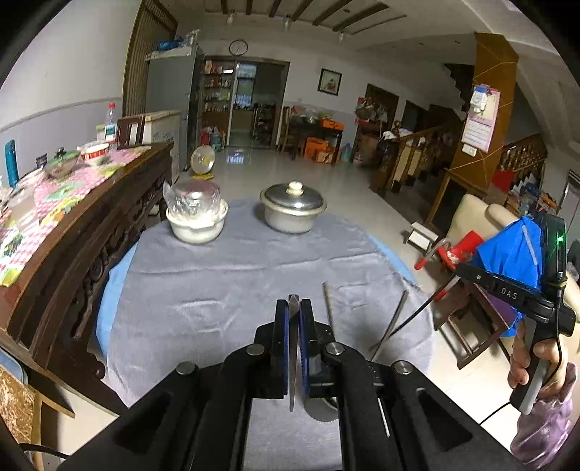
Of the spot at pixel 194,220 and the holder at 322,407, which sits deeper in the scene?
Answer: the spot at pixel 194,220
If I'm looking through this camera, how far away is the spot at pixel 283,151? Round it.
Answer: approx. 14 ft
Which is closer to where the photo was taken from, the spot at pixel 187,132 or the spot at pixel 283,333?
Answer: the spot at pixel 283,333
